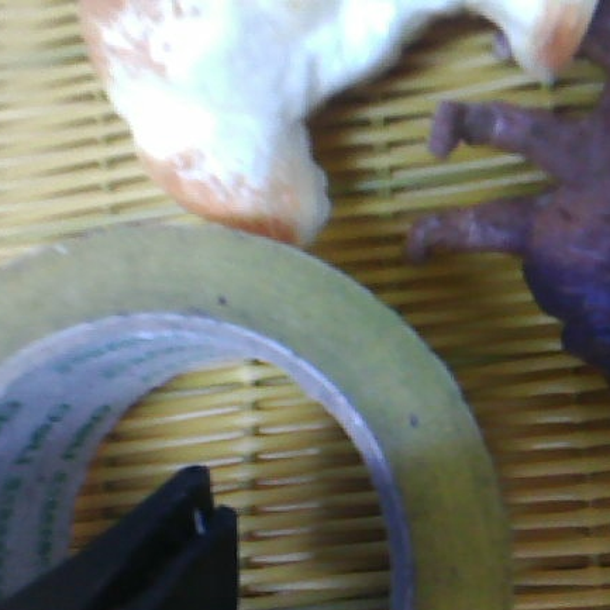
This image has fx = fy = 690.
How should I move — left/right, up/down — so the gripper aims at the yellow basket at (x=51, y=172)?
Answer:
Left by 0.090 metres and up by 0.045 metres.
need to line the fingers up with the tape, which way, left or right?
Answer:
Left.
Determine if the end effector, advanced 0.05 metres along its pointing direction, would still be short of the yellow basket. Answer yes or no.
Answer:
Yes.
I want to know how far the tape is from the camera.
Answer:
0.112 metres.
